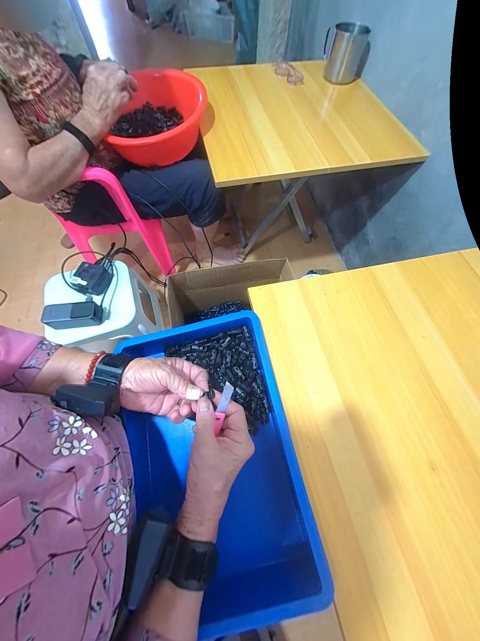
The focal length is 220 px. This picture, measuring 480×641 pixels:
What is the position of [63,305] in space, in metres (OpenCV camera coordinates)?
(-0.482, -0.041, 0.607)

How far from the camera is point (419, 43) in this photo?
0.589 meters

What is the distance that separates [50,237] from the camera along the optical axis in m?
1.121

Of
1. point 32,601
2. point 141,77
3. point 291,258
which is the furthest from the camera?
point 291,258

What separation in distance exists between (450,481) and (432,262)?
1.261ft

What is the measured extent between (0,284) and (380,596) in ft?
5.038

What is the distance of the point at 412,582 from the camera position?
0.859 feet

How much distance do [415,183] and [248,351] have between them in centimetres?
74.7

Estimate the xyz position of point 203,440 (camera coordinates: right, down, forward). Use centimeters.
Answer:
(-4.4, 14.4, 26.7)

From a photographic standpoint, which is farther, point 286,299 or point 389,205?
point 389,205

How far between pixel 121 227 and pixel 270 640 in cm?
121.2

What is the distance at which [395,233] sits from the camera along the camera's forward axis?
77.8 centimetres

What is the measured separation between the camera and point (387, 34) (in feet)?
2.144

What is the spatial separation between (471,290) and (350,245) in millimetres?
646

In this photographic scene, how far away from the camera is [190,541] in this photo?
0.237 m

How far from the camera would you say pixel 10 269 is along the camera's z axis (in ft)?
3.417

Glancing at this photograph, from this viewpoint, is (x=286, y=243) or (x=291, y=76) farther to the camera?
(x=286, y=243)

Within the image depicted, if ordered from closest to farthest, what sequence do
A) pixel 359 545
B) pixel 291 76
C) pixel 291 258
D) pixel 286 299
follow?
1. pixel 359 545
2. pixel 286 299
3. pixel 291 76
4. pixel 291 258

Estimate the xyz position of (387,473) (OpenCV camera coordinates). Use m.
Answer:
(0.201, 0.208, 0.303)

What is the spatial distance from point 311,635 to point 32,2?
1852 mm

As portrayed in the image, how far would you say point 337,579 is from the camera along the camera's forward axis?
0.258 m

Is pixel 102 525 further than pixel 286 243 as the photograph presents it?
No

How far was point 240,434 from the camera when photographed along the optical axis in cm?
28.0
